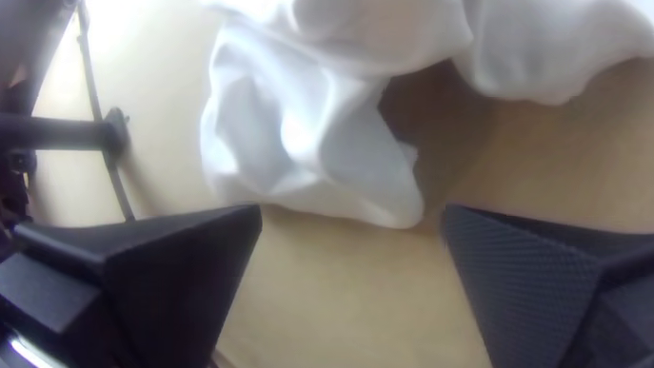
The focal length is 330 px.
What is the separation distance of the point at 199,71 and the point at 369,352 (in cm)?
23.0

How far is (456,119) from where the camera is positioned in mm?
159

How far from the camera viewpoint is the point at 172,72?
9.21 inches

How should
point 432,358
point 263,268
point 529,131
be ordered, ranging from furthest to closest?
point 263,268
point 432,358
point 529,131

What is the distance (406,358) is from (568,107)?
0.18m

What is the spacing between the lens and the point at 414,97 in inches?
6.54

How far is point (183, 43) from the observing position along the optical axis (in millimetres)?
227

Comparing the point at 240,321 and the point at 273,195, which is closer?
the point at 273,195

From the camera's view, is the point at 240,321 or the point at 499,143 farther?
the point at 240,321

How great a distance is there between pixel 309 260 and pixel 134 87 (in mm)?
220

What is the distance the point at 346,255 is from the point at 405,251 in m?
0.04

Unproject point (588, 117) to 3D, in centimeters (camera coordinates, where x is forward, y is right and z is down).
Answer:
(13.0, 13.9, -3.0)

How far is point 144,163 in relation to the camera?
0.844ft

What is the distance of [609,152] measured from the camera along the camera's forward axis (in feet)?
0.42

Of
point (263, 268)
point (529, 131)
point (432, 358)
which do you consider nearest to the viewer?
point (529, 131)

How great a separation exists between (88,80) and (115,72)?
0.07 m

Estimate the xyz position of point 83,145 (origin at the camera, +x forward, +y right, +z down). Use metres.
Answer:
(0.238, -0.225, -0.023)

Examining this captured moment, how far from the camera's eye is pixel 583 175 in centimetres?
13.6

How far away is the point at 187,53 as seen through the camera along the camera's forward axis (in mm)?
226

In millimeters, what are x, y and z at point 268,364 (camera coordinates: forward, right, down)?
(229, -48, 145)

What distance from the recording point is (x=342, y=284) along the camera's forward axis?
19.5 cm

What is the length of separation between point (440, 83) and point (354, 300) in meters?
0.14
